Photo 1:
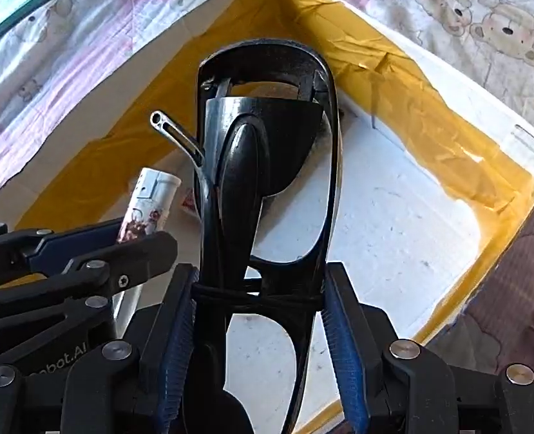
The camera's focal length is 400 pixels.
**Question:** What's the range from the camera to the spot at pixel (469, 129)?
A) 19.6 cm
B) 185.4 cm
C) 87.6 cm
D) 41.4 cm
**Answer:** A) 19.6 cm

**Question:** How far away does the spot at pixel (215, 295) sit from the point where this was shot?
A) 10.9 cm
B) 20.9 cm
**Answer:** A) 10.9 cm

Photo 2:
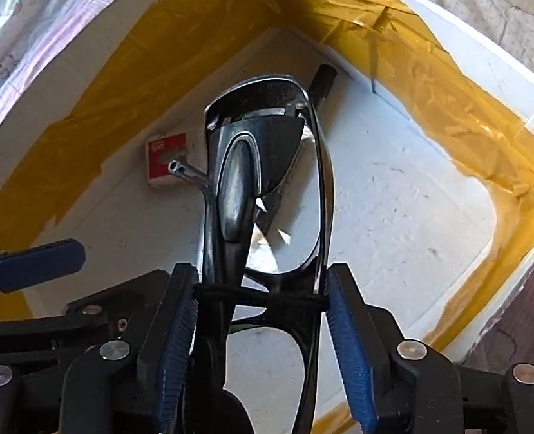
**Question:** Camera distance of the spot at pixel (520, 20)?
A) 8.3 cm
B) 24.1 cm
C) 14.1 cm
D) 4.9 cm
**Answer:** B) 24.1 cm

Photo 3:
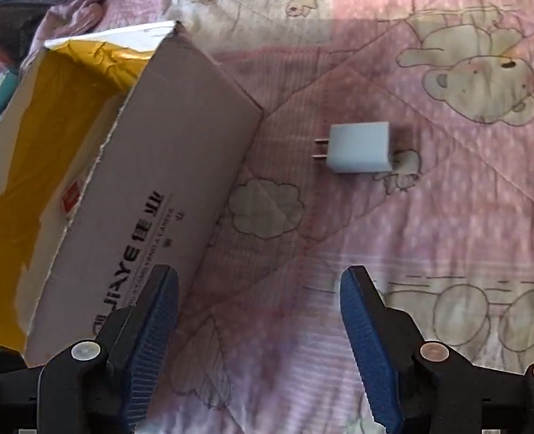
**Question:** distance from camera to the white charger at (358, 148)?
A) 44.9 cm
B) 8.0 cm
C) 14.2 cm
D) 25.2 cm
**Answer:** D) 25.2 cm

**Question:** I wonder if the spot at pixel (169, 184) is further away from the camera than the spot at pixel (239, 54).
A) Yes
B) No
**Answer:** B) No

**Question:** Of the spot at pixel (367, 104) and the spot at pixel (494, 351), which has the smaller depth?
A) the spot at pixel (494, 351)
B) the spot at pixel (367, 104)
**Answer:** A) the spot at pixel (494, 351)

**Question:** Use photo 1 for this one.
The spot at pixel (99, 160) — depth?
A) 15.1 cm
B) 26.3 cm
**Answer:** B) 26.3 cm

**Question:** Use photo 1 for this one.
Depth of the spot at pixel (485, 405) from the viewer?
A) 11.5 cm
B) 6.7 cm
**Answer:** B) 6.7 cm

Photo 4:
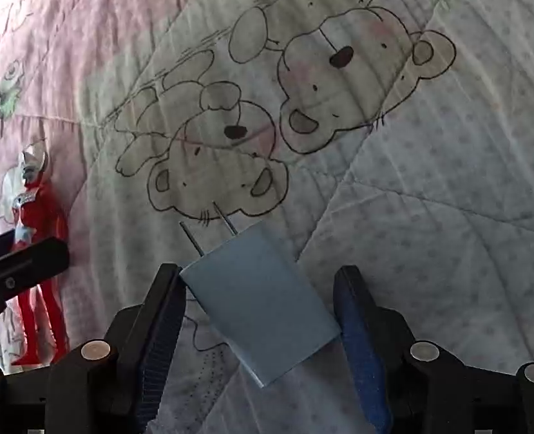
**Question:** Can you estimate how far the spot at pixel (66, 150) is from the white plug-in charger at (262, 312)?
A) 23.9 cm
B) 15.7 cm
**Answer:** B) 15.7 cm

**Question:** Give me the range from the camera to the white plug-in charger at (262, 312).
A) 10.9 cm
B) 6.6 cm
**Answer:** A) 10.9 cm

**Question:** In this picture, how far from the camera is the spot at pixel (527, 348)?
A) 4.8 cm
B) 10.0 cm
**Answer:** B) 10.0 cm

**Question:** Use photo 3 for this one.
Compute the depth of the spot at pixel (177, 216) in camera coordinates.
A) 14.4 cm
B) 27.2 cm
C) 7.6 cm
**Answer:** B) 27.2 cm

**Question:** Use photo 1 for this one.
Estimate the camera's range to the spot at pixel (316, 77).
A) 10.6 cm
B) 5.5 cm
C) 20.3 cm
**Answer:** A) 10.6 cm

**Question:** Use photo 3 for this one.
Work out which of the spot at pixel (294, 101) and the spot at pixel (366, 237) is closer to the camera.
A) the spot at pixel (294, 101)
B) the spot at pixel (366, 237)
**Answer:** B) the spot at pixel (366, 237)

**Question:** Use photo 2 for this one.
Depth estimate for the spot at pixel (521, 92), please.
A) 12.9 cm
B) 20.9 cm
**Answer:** A) 12.9 cm

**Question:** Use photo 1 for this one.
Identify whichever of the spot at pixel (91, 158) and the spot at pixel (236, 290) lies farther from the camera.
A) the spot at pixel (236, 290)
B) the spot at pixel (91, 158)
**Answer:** B) the spot at pixel (91, 158)

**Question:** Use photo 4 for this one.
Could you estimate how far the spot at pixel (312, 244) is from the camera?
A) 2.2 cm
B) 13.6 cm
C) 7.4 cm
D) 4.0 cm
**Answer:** B) 13.6 cm

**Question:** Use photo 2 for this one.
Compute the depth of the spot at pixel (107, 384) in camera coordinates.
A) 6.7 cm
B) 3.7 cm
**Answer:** A) 6.7 cm

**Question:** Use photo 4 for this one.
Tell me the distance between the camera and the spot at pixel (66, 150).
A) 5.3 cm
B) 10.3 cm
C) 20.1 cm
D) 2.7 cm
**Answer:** C) 20.1 cm

